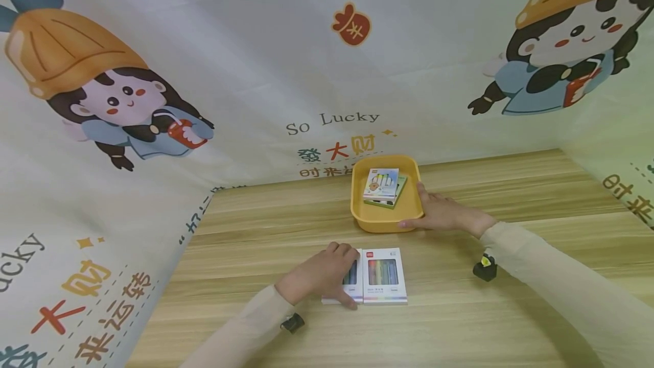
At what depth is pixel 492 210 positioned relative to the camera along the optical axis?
0.591 m

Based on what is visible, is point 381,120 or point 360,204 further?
point 360,204

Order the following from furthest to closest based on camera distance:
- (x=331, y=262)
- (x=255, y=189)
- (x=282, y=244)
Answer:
(x=255, y=189) > (x=282, y=244) > (x=331, y=262)

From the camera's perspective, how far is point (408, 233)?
0.583 m

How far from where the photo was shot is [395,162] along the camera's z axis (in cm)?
70.3

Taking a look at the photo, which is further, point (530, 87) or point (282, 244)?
point (282, 244)

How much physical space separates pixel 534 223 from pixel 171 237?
833 mm

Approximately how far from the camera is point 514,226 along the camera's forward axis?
16.04 inches

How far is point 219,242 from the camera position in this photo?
0.684 metres

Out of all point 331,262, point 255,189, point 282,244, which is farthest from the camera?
point 255,189

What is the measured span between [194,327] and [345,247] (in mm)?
338

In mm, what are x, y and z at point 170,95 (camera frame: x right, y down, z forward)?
(-339, -199, 543)

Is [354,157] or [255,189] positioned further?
[255,189]

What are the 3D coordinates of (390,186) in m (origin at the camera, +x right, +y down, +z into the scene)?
(0.142, 0.010, 0.675)

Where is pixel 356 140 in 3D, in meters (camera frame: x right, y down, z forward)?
(0.054, -0.118, 0.660)

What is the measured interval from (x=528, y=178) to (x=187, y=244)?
87.8cm

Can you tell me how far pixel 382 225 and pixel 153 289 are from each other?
21.51 inches

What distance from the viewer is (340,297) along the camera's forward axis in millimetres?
465

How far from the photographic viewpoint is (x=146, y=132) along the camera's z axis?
0.566m

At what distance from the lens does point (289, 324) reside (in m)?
0.412

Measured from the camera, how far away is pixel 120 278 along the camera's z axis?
1.737ft

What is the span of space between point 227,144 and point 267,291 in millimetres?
420

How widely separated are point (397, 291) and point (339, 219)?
0.240 m
